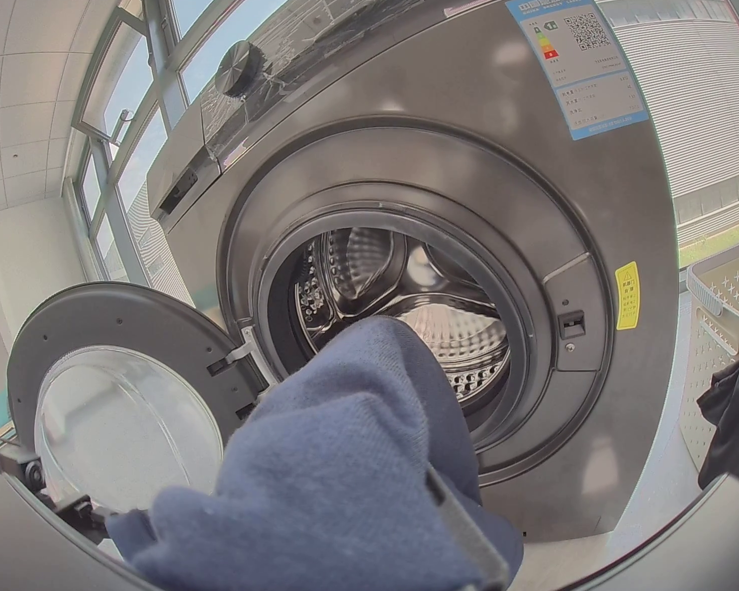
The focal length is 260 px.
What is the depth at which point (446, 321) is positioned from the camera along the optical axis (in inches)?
21.60

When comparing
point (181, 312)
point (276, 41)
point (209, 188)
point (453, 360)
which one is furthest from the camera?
point (453, 360)

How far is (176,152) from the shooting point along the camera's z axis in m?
0.263

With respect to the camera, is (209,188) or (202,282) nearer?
(209,188)

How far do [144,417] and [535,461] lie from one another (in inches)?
19.24

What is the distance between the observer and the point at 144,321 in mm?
273

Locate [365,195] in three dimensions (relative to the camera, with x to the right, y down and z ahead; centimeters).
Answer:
(-0.3, -8.6, 21.3)

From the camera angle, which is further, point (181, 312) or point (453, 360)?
point (453, 360)

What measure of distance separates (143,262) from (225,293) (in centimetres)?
253.9

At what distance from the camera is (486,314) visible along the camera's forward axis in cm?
51.0

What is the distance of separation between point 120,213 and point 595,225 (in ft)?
10.333

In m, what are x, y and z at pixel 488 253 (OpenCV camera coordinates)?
(0.092, -0.032, 0.191)

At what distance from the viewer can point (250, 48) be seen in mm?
167

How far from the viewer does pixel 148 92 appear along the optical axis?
1.119 metres

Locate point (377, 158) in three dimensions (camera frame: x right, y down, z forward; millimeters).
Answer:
(7, -111, 194)

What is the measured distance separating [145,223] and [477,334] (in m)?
2.540

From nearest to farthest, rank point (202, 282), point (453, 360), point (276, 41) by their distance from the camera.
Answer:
1. point (276, 41)
2. point (202, 282)
3. point (453, 360)

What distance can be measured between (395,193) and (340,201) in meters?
0.053

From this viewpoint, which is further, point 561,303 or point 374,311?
point 374,311

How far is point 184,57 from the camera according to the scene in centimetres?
96.5

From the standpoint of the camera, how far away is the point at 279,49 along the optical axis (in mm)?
165

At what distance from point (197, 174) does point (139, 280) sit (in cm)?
257.3

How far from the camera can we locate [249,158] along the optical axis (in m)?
0.230
